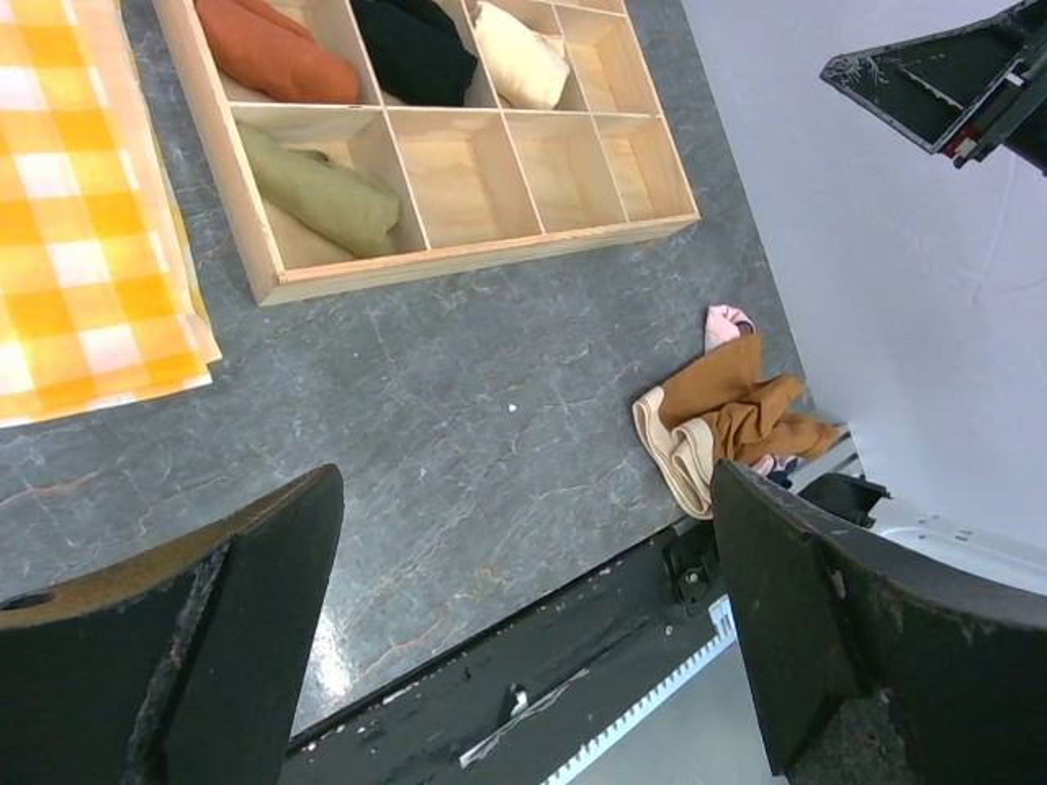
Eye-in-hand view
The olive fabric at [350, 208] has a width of 46 millimeters.
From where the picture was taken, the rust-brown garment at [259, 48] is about 411 millimeters away.
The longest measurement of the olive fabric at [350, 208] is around 97 millimeters.
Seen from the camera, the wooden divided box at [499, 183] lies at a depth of 541 millimeters.
